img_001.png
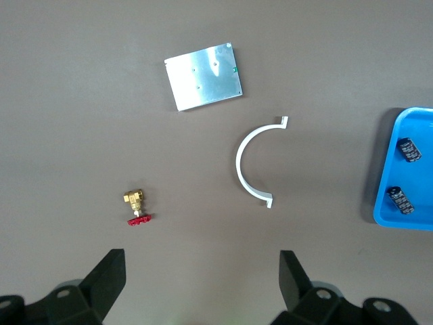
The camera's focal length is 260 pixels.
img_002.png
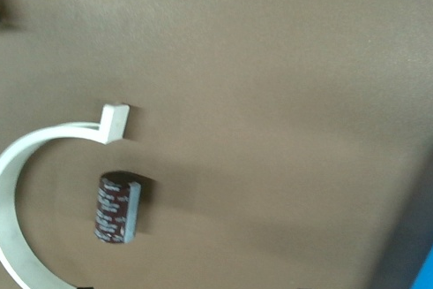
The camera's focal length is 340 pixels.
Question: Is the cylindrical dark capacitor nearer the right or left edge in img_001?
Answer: right

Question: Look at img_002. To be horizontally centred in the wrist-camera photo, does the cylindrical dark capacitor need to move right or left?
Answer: right

